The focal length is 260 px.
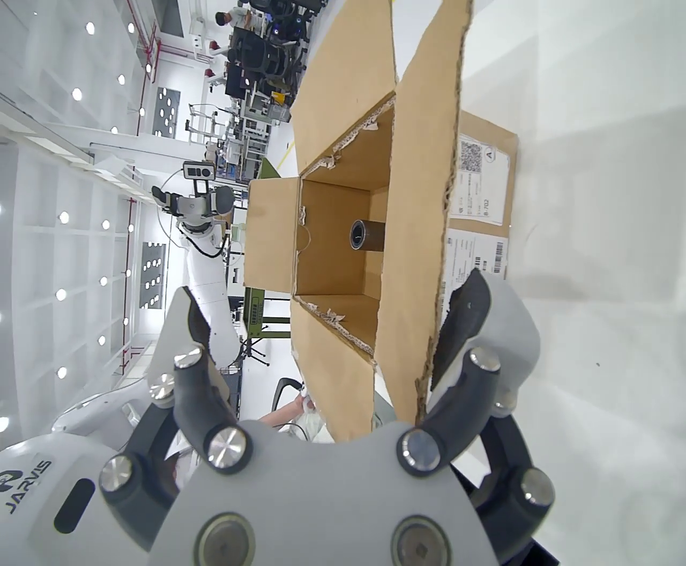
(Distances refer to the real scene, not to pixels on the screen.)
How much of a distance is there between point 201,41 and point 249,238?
287.21 inches

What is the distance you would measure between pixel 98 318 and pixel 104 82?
5164 millimetres

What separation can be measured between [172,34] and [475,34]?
825.2cm

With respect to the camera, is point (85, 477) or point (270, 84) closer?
point (85, 477)

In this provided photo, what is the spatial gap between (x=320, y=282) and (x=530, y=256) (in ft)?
1.142

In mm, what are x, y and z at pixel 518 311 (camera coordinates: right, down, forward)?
(58, 12, 80)

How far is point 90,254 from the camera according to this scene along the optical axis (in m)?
5.243

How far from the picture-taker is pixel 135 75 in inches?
214.55

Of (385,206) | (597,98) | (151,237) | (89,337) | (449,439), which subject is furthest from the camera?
(151,237)

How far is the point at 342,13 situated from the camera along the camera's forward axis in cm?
24.1

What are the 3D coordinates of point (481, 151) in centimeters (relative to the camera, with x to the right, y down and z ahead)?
(14.0, -12.0, 24.1)

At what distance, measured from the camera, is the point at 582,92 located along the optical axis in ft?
0.673

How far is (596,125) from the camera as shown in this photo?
0.198m

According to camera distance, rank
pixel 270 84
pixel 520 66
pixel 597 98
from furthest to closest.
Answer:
pixel 270 84 > pixel 520 66 > pixel 597 98

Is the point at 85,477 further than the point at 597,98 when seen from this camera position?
Yes

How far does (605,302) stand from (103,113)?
7643 mm

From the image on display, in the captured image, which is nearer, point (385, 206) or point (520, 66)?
point (520, 66)

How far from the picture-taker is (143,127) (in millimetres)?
5742

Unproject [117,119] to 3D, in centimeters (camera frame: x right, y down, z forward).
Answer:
(-490.7, -345.5, 526.6)

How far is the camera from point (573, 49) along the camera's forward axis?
207 mm

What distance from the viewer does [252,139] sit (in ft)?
17.410

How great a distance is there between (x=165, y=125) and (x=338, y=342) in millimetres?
7747

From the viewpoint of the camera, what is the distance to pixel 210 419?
6.4 centimetres
